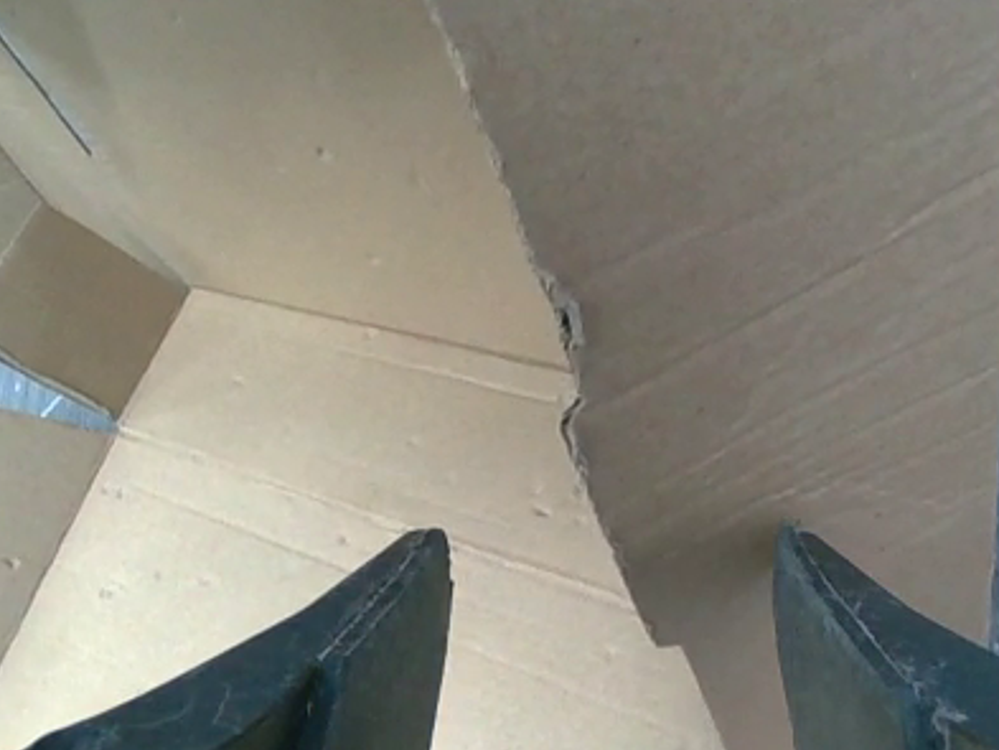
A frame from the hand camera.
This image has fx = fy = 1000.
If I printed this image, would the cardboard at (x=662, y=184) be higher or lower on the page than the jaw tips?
higher
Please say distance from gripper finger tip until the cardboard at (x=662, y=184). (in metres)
0.063 metres
